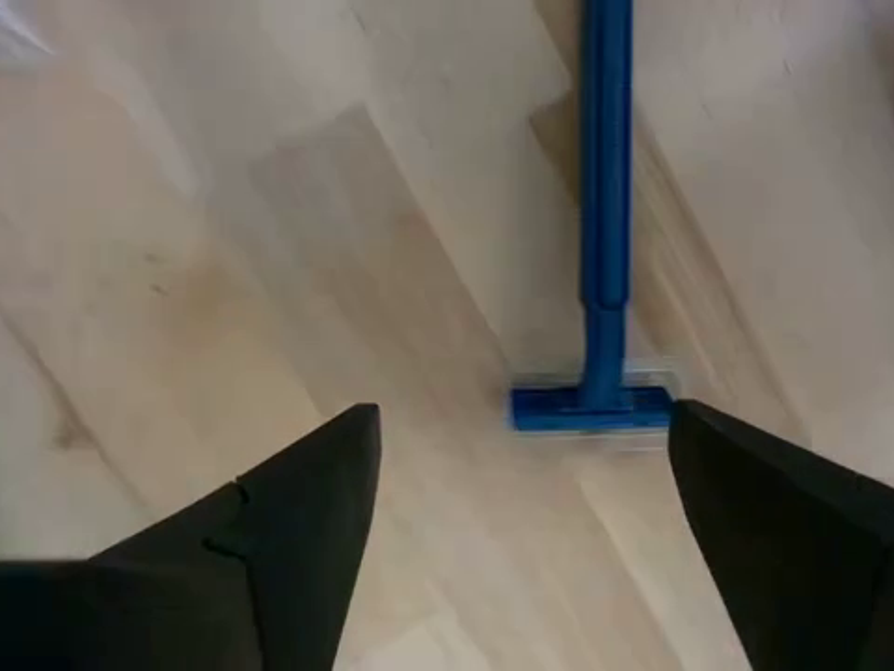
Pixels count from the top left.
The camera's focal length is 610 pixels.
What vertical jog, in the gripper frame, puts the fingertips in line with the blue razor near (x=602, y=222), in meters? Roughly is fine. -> 0.03m up
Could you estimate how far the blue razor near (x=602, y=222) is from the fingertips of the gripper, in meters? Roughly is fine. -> About 0.05m
